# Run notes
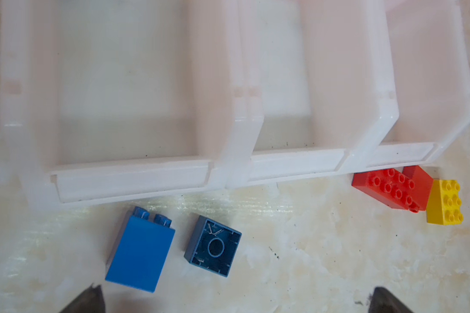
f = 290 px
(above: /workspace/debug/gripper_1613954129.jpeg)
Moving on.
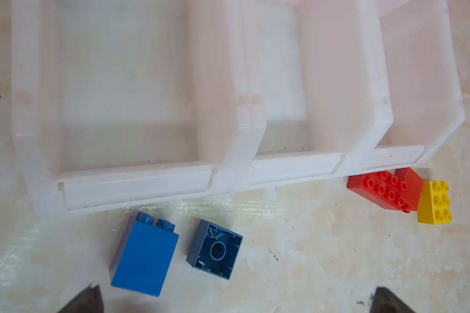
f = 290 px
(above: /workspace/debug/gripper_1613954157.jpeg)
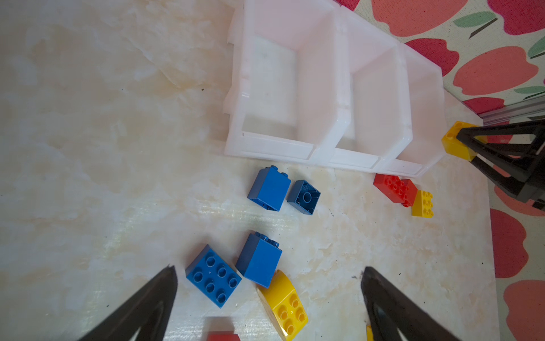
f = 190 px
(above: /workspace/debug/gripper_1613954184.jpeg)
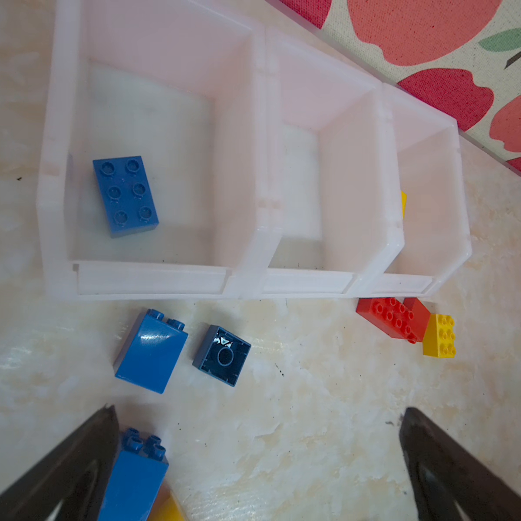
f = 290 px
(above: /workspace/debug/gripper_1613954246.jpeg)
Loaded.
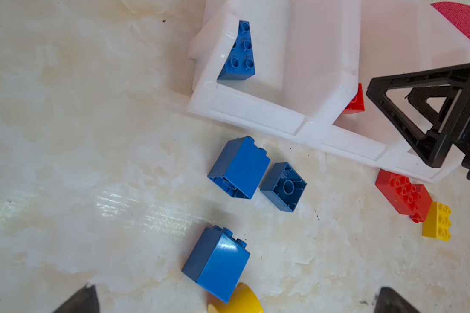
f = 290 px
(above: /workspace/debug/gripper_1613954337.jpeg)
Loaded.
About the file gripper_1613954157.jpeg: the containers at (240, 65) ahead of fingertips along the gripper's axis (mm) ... 114
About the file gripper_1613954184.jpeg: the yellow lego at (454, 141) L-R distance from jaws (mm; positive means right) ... +214
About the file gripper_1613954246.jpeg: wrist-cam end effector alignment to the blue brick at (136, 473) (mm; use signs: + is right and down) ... -72, +96
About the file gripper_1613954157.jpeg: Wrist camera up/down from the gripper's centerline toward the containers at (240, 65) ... up
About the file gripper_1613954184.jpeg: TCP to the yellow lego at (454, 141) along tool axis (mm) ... 145
